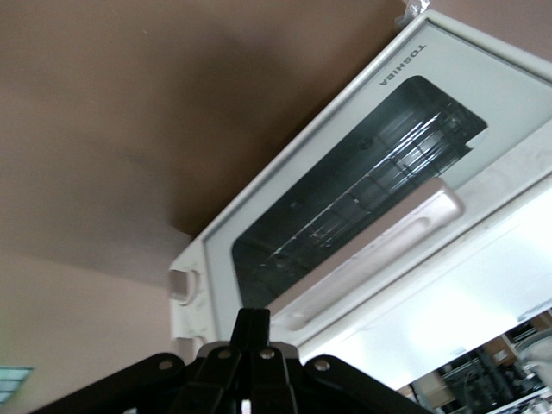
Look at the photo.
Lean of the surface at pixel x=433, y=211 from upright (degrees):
78
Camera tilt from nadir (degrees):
47
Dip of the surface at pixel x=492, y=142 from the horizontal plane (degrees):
85
